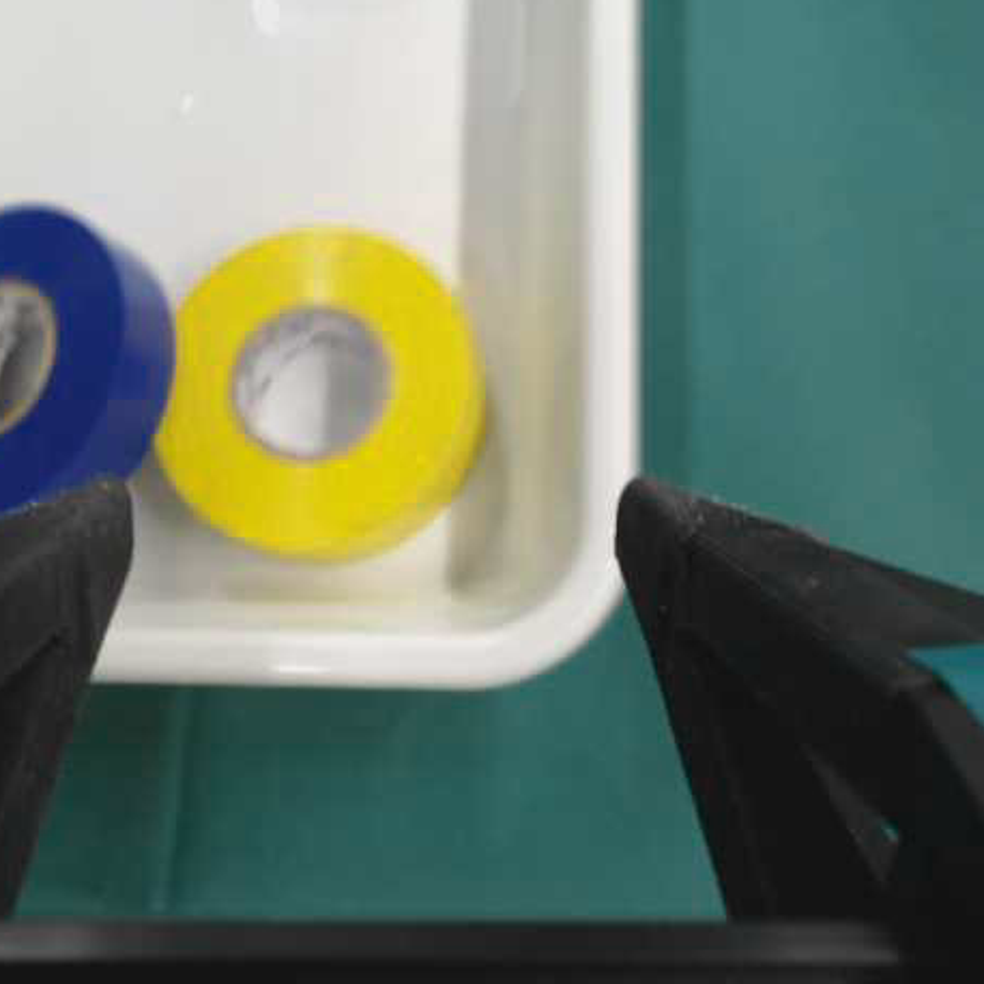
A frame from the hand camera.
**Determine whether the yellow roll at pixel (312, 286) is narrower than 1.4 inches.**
No

